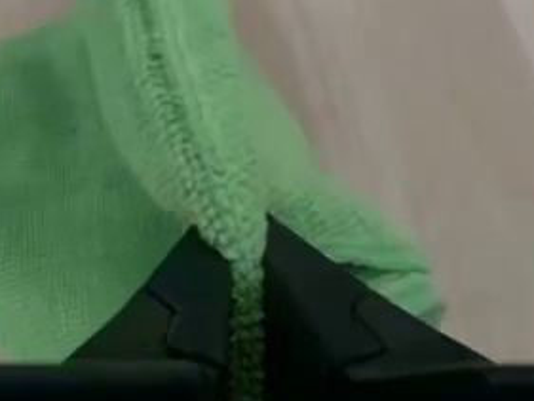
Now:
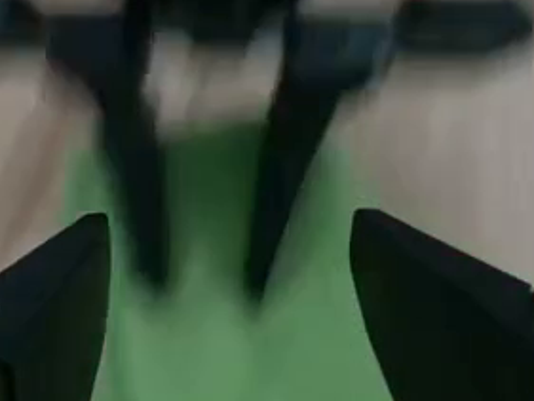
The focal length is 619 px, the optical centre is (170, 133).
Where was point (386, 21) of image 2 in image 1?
moved
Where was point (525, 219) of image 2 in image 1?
out of view
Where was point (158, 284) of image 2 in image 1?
moved
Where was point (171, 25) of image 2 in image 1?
moved
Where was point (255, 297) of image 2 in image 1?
moved
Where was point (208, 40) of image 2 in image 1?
moved
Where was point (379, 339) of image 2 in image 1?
on the gripper
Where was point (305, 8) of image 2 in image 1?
moved
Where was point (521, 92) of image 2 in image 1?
out of view
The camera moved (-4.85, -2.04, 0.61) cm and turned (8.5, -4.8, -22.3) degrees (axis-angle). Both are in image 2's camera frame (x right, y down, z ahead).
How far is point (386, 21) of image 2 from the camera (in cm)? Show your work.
Same point in image 1: it moved, so can't triangulate
Estimated depth: about 18.2 cm
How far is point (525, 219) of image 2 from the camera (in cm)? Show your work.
Same point in image 1: out of view, so can't triangulate
Estimated depth: about 21.5 cm
